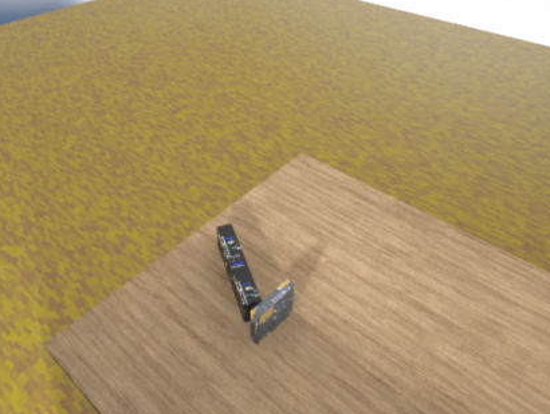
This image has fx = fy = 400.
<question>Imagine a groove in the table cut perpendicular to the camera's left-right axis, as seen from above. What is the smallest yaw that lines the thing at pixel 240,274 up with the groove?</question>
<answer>23 degrees</answer>
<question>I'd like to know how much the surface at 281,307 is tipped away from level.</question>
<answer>88 degrees</answer>
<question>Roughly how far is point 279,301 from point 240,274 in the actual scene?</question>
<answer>4.6 in</answer>
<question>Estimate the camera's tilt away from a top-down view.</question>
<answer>47 degrees</answer>
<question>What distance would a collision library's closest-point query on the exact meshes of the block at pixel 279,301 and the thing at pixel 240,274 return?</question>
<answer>0.6 in</answer>
